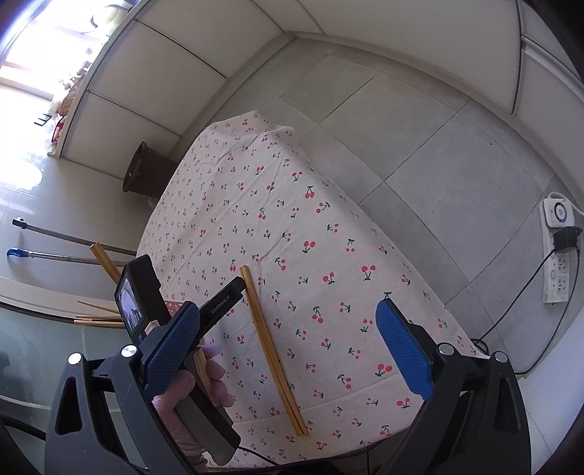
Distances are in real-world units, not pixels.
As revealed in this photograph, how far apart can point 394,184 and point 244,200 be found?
341mm

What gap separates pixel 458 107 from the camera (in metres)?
0.378

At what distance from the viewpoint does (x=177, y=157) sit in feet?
3.749

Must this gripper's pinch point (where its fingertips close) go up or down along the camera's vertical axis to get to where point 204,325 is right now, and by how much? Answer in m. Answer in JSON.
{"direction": "down", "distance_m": 0.039}

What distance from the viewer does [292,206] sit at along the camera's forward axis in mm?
280

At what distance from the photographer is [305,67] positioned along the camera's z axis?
0.741 m

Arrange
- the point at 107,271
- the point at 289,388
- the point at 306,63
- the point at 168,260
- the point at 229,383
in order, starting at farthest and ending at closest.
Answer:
the point at 306,63
the point at 168,260
the point at 229,383
the point at 107,271
the point at 289,388

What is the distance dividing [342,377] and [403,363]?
0.488 feet

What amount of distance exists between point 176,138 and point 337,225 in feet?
3.909

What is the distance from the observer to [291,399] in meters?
0.217

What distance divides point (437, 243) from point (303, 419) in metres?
0.397

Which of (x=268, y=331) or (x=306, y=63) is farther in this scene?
(x=306, y=63)

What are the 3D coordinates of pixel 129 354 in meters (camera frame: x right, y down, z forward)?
(-0.059, 0.042, 0.060)

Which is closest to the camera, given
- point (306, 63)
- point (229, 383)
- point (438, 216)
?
point (229, 383)

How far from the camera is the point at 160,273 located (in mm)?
460

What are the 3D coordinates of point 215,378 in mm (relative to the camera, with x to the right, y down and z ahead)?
(-74, 139, 190)

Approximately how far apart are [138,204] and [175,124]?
482 millimetres

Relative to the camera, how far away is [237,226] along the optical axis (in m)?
0.332

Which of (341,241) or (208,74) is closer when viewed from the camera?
(341,241)

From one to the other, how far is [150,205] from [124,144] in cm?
39.0

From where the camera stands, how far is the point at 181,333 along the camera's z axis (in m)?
0.086

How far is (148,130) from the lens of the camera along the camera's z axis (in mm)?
915

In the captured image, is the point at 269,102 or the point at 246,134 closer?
the point at 246,134

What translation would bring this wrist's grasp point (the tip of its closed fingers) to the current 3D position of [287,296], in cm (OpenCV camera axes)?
(-0.2, 2.7, 12.8)

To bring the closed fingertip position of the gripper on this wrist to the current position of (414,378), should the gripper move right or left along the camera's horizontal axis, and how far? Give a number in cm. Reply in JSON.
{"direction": "right", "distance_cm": 4.8}

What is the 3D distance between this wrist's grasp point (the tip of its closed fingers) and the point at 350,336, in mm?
112

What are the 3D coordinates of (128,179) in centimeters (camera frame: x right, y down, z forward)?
(-83.4, -32.2, 92.6)
